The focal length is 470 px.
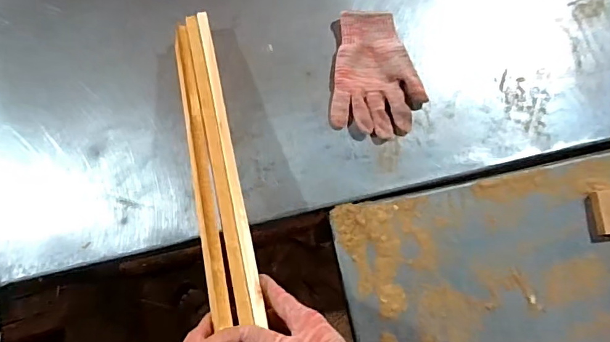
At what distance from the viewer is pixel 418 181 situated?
0.73 m

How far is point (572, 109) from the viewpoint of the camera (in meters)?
0.78

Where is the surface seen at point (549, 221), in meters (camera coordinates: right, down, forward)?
(0.375, 0.080, 0.748)

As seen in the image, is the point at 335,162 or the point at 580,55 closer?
the point at 335,162

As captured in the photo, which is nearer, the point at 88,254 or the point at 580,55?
the point at 88,254

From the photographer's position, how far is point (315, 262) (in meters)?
1.25

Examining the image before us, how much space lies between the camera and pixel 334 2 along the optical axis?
78.0 centimetres

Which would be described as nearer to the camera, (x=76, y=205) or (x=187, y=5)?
(x=76, y=205)

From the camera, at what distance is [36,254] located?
657 mm

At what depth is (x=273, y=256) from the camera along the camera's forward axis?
1.30 meters

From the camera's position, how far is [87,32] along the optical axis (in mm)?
744

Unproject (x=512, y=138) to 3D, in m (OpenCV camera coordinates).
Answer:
(0.321, -0.049, 0.760)

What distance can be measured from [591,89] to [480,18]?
209mm

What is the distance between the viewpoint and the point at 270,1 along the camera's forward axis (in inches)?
30.80

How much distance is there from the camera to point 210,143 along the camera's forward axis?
0.62 m

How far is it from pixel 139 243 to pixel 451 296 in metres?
0.48

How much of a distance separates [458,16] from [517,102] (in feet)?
0.55

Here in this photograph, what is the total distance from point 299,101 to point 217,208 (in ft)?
0.81

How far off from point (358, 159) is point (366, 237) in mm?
122

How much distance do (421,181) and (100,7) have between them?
0.58m

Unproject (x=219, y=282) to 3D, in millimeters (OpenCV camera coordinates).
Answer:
(-102, 132, 539)
